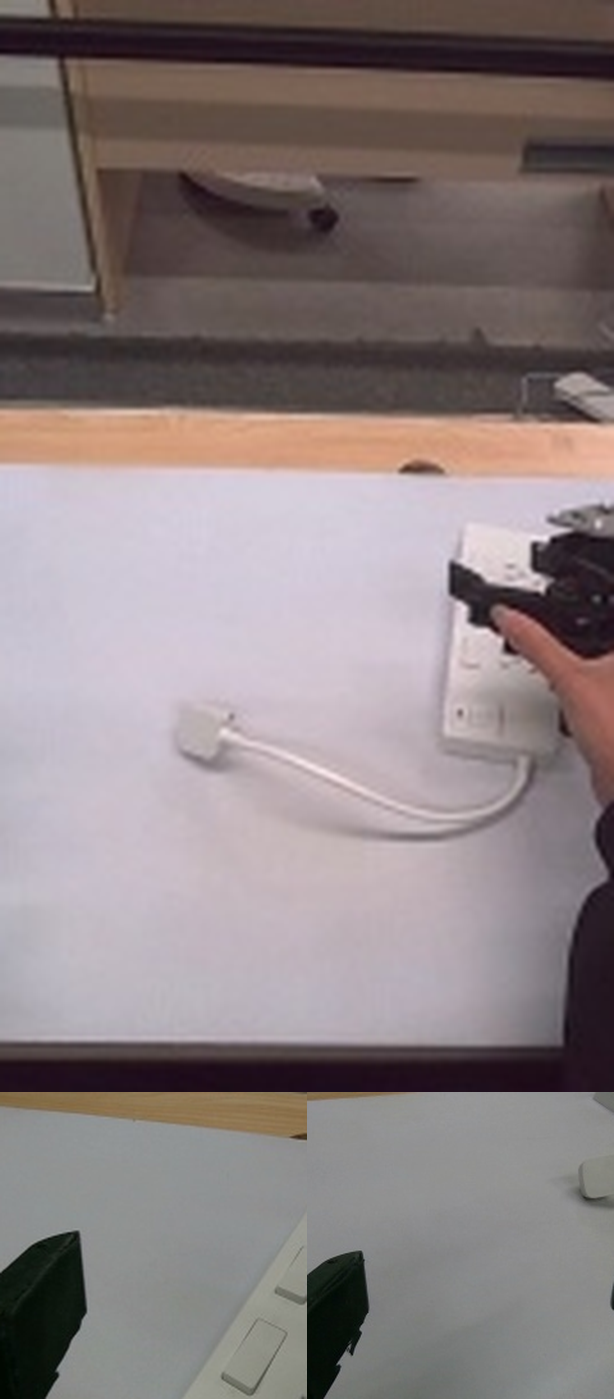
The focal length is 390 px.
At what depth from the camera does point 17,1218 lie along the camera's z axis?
0.942ft

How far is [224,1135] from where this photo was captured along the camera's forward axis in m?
0.29

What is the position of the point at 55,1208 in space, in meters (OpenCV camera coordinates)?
(-0.069, -0.027, 0.284)

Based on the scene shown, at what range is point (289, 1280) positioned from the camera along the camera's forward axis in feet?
0.54

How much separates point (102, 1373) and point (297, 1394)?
94mm

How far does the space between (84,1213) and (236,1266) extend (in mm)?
117

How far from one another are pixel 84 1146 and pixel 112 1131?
0.090 feet

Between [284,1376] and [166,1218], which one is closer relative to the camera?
[284,1376]

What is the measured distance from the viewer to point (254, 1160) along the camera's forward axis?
26.4 cm

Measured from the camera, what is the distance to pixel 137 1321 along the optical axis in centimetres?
20.5

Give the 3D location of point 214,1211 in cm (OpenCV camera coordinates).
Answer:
(3.9, -2.1, 24.2)

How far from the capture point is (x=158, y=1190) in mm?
269

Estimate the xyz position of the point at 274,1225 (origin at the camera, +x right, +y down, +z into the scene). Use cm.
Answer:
(7.2, -1.1, 22.2)

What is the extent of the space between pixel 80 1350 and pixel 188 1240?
0.09 meters

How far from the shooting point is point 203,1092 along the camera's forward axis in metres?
0.38

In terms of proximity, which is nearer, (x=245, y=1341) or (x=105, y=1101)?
(x=245, y=1341)

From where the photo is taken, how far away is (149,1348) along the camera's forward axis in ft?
0.63

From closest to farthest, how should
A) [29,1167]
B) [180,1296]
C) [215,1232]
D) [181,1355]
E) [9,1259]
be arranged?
[181,1355] < [180,1296] < [215,1232] < [9,1259] < [29,1167]

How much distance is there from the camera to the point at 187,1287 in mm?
210

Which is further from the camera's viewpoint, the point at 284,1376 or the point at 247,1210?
the point at 247,1210

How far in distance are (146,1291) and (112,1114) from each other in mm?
244

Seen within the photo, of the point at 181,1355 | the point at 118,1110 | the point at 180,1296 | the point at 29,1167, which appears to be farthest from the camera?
the point at 118,1110

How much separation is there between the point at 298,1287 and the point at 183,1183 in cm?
12.8
